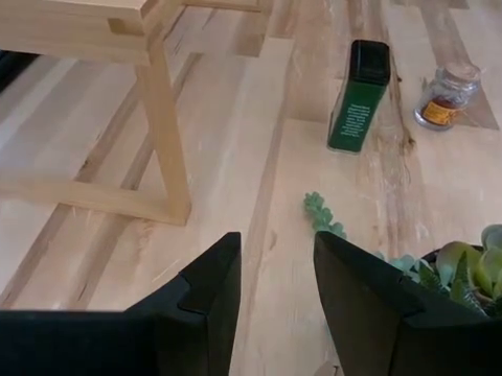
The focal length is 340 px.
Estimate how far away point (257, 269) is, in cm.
25.3
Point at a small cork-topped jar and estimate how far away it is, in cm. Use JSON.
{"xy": [450, 90], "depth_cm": 31.6}
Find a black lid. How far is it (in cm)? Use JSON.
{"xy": [368, 62], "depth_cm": 27.6}
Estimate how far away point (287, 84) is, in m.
0.396
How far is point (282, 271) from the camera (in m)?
0.252
